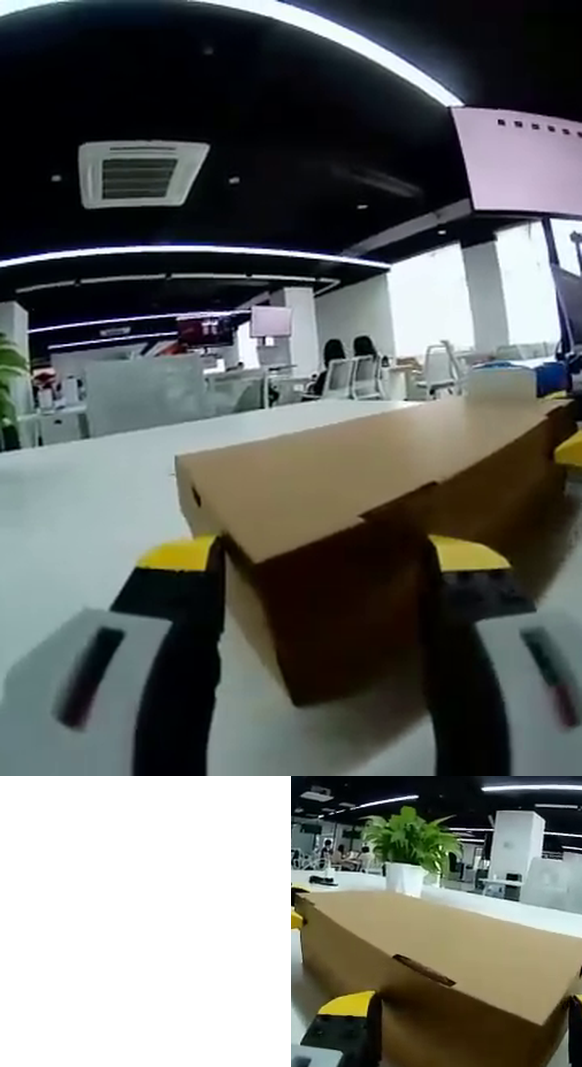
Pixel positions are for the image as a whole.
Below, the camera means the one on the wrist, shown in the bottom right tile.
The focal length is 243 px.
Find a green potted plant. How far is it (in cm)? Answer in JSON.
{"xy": [411, 848], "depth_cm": 80.9}
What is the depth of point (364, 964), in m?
0.134
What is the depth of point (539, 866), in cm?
125.6
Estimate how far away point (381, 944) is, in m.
0.131
